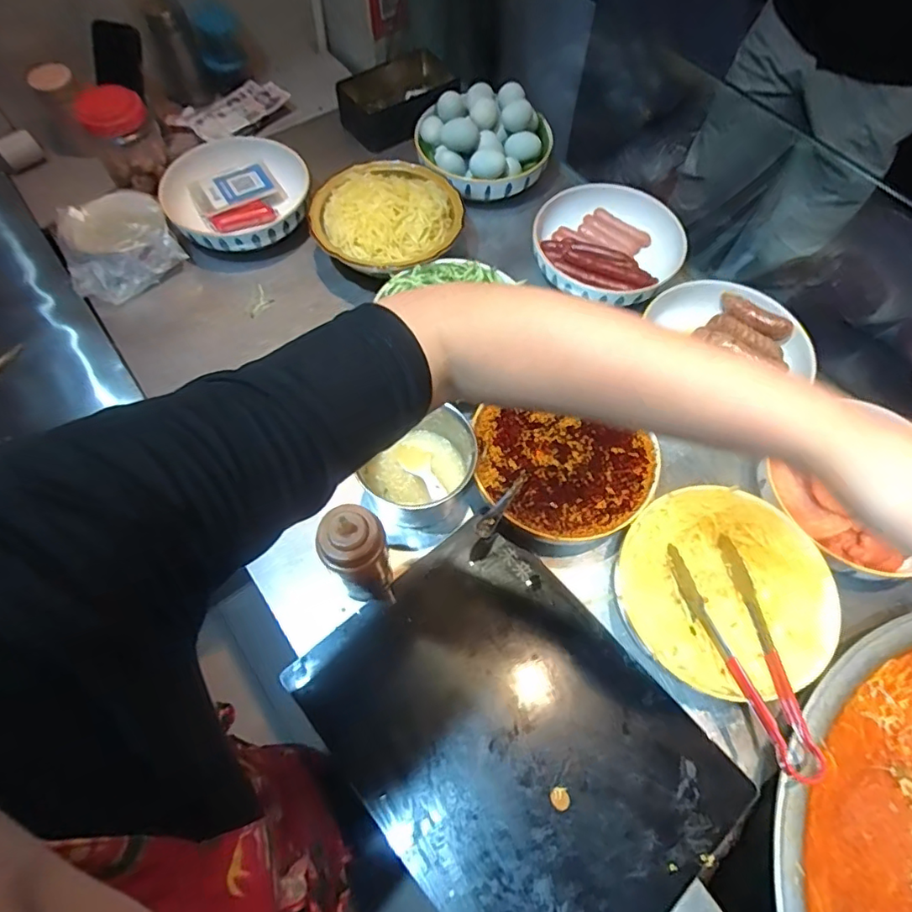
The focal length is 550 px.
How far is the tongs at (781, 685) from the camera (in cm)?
55.9
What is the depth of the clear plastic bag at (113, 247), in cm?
81.7
